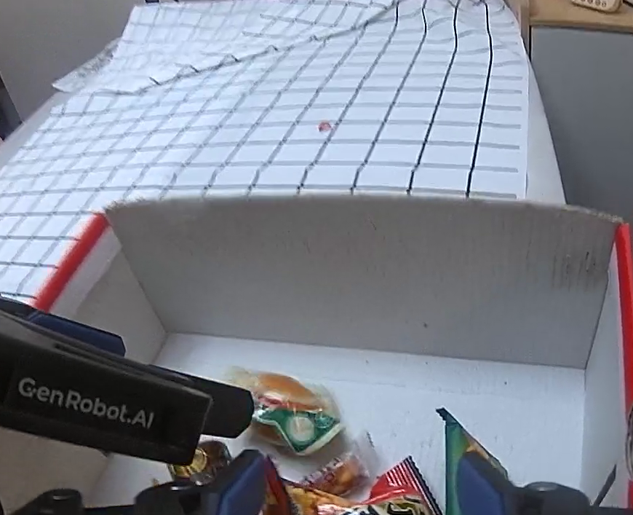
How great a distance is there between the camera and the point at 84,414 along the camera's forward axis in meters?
0.111

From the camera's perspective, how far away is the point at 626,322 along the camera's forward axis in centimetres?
17.4

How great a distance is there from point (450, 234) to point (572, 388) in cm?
11.5

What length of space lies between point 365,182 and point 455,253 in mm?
212

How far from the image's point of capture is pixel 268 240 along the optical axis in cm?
28.4

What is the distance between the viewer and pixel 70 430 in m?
0.109

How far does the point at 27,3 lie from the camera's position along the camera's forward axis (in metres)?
1.109

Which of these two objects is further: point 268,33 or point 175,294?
point 268,33

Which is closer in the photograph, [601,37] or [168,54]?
[601,37]

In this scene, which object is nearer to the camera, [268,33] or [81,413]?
[81,413]

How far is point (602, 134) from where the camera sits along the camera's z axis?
72.2 cm

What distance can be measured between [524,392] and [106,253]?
0.818ft

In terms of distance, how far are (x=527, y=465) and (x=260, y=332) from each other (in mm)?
179

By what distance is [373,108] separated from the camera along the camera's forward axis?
0.555 metres

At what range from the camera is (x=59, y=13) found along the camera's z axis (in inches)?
44.16

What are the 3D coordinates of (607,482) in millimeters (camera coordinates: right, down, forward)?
(109, 82, 170)

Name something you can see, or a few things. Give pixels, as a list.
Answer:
- green packet (457,443)

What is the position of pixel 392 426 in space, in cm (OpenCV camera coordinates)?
(4.0, 9.0, 27.9)
